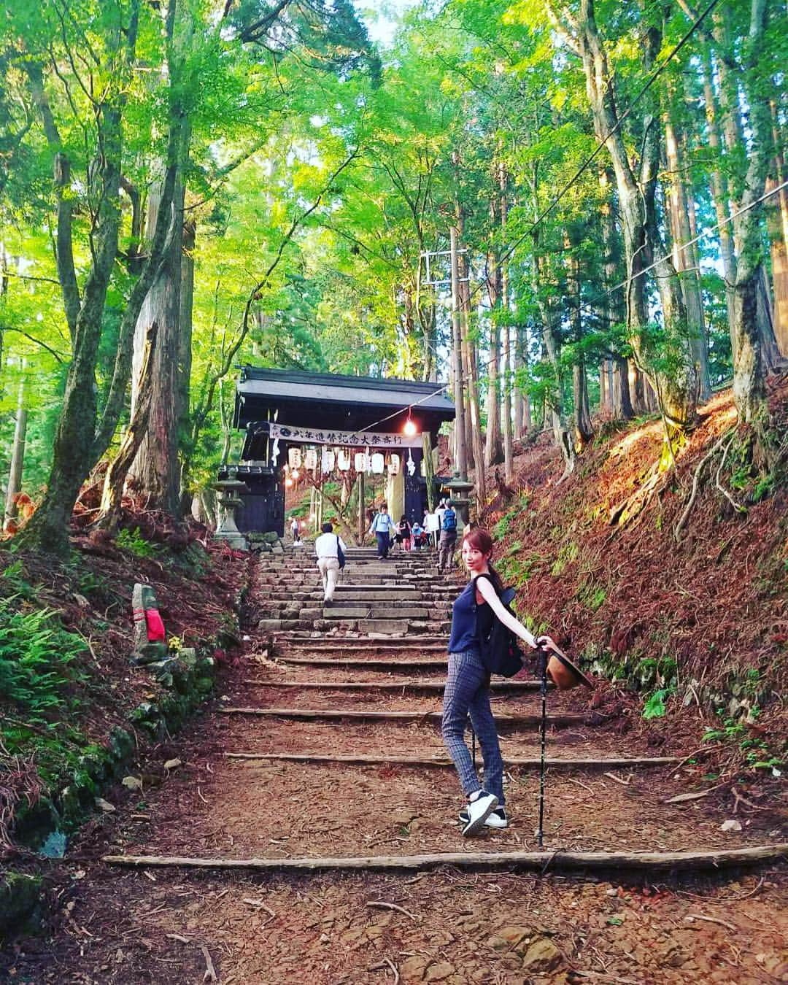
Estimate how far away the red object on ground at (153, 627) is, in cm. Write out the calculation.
Edges: (153, 608), (156, 642)
Real size ≈ 31.8 cm
Size in the image = √((156 − 153)² + (642 − 608)²) = 34 px
Focal length ≈ 570 px
Distance from the camera = focal length × real size / size in the image = 570 × 31.8 / 34 = 533.1 cm
